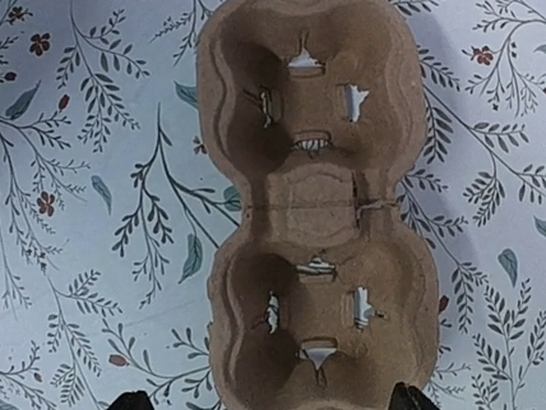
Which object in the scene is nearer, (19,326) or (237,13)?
(237,13)

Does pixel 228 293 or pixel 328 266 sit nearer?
pixel 228 293

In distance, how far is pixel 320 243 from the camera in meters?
0.192

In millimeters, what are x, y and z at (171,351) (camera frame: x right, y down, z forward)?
(-57, 83, 232)

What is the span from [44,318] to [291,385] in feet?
0.502

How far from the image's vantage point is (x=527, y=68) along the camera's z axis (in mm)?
233

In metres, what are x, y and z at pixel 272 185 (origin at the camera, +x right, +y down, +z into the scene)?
(0.000, -0.009, 0.196)

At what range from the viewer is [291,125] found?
0.233 m

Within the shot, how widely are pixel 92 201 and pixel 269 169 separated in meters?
0.108

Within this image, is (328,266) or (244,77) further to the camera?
(328,266)

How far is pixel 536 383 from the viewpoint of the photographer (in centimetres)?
22.7

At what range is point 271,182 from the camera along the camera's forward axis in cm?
19.7

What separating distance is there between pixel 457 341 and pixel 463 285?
33mm

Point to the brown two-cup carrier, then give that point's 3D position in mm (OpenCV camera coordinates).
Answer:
(311, 206), at (17, 1, 189)

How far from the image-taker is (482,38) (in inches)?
9.23

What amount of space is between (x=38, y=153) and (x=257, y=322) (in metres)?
0.164

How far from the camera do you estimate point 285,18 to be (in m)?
0.198

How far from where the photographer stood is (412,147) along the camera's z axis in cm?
18.8
